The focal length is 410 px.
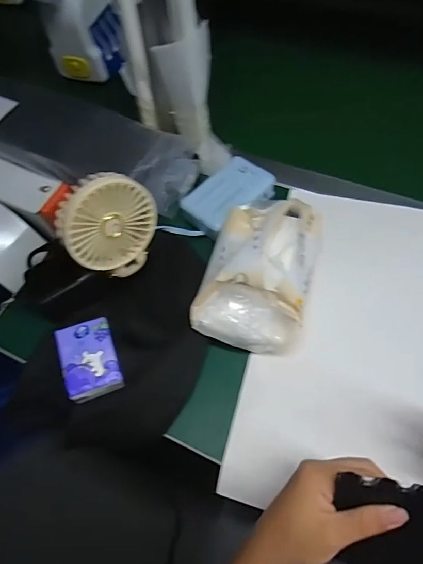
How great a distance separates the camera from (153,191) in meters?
0.498

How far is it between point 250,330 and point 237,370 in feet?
0.166

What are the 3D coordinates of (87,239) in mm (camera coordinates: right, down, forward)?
(-111, -38, 367)

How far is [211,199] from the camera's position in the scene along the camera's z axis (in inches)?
20.27

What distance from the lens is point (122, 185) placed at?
0.359 metres

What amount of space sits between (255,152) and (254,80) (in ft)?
0.577

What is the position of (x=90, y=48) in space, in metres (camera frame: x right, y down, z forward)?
(-0.199, -0.386, 0.675)

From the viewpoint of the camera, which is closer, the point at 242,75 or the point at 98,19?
the point at 98,19

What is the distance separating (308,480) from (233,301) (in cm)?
17.4

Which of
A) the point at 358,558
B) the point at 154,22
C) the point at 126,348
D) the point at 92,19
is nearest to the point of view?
the point at 154,22

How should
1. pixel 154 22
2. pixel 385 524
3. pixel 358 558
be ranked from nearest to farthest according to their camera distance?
pixel 385 524 → pixel 154 22 → pixel 358 558

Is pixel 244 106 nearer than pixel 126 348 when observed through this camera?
No

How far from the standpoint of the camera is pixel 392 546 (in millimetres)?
538

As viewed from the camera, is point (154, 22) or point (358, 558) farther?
point (358, 558)

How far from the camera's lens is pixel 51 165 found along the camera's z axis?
533mm

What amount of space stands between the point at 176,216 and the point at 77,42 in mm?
379

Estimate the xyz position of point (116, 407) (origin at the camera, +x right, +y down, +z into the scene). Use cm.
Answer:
(-20.6, 27.2, 88.8)

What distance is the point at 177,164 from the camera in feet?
1.665

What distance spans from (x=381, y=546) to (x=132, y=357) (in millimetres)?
568

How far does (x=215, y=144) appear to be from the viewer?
1.882 feet

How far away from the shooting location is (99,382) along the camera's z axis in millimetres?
410

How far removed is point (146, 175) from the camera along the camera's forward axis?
1.598 ft

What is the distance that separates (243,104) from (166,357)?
25.84 inches
